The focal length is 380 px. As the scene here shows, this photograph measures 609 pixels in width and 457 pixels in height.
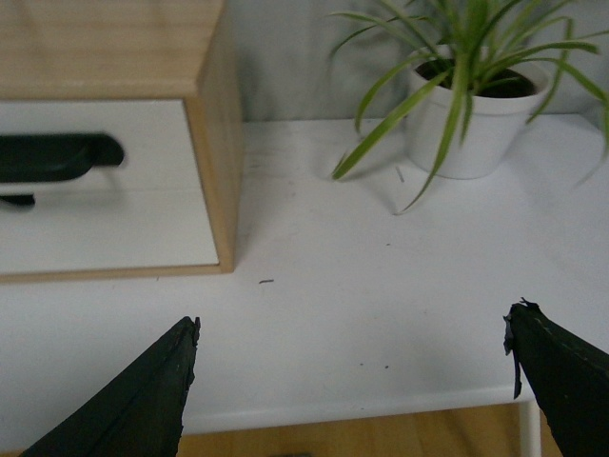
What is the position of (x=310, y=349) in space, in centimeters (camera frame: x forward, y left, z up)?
(34.7, -0.5, -10.7)

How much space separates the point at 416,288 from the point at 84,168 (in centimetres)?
32.4

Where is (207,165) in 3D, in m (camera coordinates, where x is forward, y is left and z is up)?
(0.305, 0.078, 0.055)

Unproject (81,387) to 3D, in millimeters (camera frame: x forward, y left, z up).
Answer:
(318, 189, -130)

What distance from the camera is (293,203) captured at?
499 mm

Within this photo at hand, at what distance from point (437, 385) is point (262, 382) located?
0.496ft

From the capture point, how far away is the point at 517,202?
508mm

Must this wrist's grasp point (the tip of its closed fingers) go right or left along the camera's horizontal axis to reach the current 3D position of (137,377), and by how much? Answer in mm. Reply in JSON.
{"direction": "left", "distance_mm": 42}

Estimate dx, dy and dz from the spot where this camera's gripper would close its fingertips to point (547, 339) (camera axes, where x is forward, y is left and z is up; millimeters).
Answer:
(-16, -47, -1)

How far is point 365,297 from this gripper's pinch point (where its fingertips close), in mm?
300

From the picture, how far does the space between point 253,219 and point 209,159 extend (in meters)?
0.178

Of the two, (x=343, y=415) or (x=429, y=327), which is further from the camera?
(x=429, y=327)

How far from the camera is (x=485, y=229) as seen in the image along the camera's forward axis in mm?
467

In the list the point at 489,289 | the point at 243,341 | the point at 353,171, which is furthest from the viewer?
the point at 353,171

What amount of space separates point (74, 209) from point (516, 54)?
0.508 metres

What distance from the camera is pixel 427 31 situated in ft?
1.768

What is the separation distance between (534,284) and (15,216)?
1.680 feet

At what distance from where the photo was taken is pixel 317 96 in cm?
61.9

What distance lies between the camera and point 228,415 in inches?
12.01

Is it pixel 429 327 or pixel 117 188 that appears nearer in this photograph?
pixel 117 188

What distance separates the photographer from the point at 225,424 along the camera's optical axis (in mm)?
303

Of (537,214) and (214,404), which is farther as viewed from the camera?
(537,214)

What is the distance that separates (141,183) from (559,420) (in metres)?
0.308

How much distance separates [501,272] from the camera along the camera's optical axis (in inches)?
16.47

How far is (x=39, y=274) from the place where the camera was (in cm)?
38.7

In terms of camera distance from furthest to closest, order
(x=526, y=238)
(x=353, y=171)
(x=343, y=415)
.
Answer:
1. (x=353, y=171)
2. (x=526, y=238)
3. (x=343, y=415)

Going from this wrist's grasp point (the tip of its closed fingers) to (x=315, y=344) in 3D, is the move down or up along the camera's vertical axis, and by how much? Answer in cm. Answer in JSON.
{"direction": "down", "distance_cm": 8.1}
